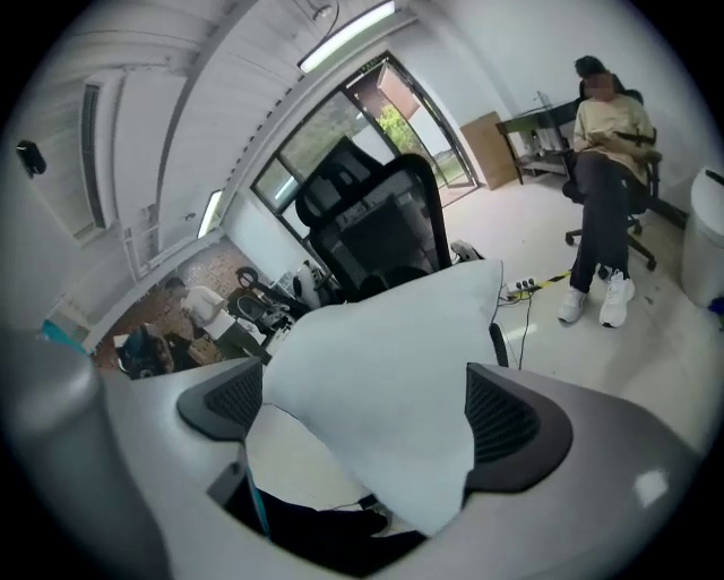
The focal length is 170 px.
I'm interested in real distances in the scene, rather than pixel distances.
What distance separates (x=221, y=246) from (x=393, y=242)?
14.003ft

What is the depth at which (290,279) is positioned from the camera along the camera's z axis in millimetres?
3745

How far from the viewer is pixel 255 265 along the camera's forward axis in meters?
3.800

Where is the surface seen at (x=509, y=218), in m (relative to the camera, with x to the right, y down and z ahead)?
(1.496, -0.649, 1.324)

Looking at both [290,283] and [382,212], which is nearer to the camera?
[382,212]

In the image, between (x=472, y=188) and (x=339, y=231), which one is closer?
(x=339, y=231)

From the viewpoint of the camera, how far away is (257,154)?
223.2 cm

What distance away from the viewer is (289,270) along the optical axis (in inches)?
146.42

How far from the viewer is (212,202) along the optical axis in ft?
6.443

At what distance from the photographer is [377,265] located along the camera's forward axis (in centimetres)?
57.3

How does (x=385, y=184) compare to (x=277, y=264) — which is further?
(x=277, y=264)

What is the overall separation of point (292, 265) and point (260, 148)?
2350 mm

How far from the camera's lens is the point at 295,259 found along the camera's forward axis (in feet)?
11.587

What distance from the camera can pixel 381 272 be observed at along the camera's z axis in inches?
22.72

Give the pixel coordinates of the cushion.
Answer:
(385, 352)

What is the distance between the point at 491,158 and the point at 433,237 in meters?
2.545

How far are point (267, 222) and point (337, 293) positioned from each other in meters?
2.749

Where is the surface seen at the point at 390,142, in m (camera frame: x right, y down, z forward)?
(0.472, -2.133, 2.141)
